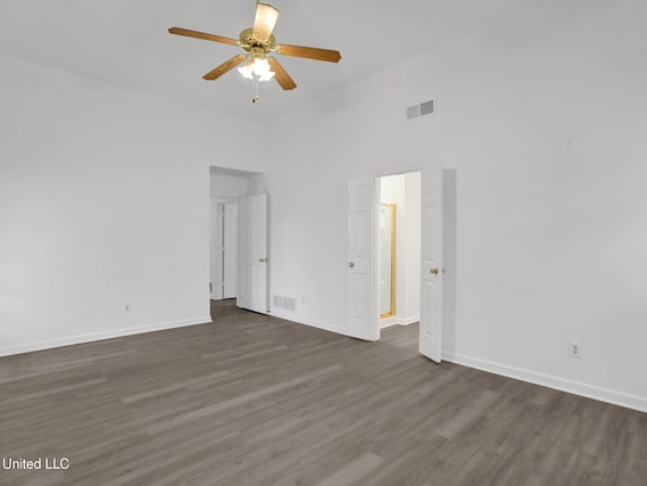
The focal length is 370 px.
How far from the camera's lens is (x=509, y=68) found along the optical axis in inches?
144

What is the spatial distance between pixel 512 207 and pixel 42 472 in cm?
420

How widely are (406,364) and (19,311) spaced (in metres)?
4.65

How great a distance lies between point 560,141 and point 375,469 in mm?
3188

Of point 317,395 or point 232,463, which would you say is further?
point 317,395

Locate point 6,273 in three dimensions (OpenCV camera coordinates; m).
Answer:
(-3.76, 0.36, 4.44)

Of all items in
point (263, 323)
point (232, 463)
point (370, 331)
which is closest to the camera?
point (232, 463)

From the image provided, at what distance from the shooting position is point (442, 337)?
4194 millimetres

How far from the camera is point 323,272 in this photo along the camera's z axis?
5.71 metres

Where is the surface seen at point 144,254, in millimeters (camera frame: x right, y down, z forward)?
(-2652, 169, 5516)

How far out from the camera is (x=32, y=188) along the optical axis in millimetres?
4611

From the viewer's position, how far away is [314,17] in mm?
3587

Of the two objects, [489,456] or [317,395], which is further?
[317,395]

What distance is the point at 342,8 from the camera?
11.3ft

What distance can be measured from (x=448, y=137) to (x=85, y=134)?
4705 mm

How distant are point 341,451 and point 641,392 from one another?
254cm

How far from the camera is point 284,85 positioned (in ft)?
12.1

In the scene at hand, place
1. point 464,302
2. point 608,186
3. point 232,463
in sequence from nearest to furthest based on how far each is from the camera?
point 232,463, point 608,186, point 464,302

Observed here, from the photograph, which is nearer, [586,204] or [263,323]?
[586,204]

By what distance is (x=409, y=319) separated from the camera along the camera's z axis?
19.6 feet

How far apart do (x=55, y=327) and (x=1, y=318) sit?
1.79ft

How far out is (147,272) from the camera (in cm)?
554

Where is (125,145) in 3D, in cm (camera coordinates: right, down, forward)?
(-283, -140, 532)
